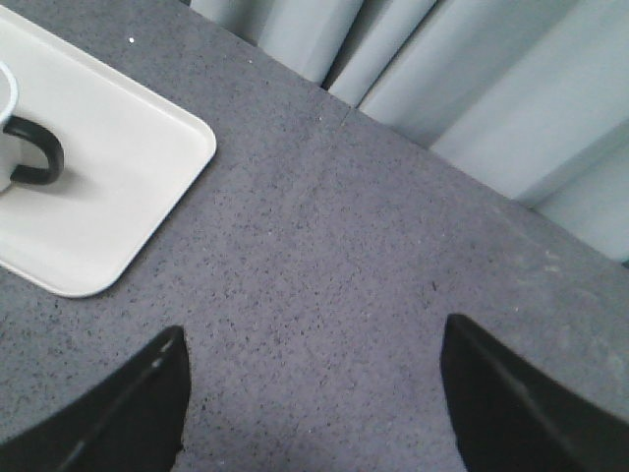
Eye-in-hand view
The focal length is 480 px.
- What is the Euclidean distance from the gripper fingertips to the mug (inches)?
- 12.5 in.
